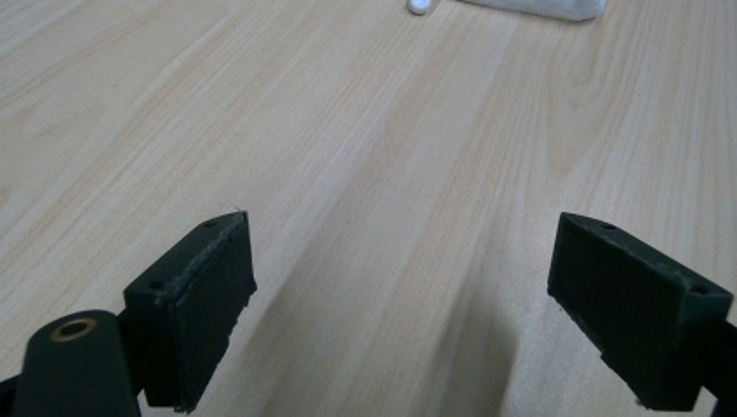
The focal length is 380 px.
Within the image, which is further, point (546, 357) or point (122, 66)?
point (122, 66)

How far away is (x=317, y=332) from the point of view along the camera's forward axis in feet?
0.363

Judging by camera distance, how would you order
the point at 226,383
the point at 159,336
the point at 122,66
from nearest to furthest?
the point at 159,336, the point at 226,383, the point at 122,66

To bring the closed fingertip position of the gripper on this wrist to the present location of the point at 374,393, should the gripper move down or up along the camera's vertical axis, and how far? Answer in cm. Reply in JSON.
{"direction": "down", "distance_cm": 4.4}

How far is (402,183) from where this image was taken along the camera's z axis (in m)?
0.136

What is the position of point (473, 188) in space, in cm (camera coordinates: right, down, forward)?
(3.8, -0.7, 13.7)

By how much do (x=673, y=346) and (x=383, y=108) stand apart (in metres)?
0.118

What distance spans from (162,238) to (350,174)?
2.59 inches

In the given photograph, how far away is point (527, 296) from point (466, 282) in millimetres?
20

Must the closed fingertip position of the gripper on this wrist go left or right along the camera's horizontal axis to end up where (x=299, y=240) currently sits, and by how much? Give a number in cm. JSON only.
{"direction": "left", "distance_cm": 3.2}

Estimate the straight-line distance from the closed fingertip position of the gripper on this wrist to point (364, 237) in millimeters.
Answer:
17

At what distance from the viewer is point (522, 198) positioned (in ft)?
0.445

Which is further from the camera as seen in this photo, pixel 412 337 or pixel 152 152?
pixel 152 152

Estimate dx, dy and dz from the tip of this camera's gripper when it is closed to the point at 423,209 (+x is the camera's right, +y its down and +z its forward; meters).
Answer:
(0.009, -0.007, 0.018)

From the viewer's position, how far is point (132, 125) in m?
0.142

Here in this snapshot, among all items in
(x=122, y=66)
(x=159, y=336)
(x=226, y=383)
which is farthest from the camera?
(x=122, y=66)

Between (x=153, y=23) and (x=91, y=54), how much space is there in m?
0.030

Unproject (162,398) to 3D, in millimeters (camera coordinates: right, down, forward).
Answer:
(-35, 33, 64)

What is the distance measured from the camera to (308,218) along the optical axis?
0.128m

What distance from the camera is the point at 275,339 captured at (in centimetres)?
10.9

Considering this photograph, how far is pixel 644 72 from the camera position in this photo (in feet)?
0.559

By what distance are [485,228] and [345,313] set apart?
2.19 inches

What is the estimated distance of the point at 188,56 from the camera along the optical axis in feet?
0.527

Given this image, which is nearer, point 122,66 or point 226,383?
point 226,383

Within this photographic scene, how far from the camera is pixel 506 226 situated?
0.130 metres

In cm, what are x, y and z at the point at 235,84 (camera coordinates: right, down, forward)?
(-5.5, -5.1, 15.4)
